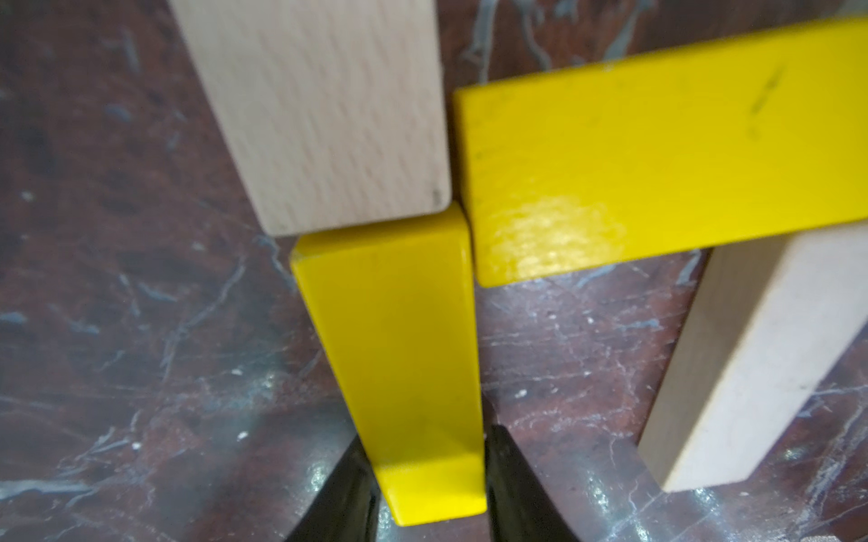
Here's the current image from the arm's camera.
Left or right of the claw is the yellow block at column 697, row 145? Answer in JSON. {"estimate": "right"}
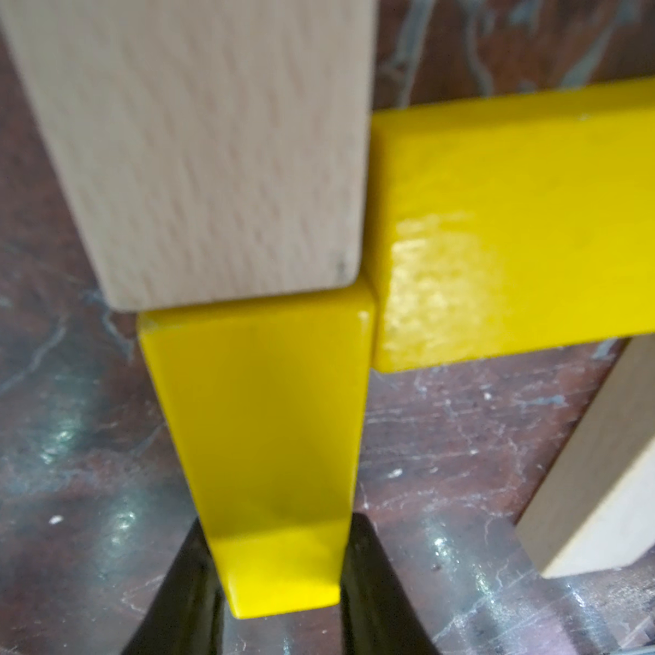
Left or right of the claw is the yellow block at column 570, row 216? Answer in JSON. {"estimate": "right"}
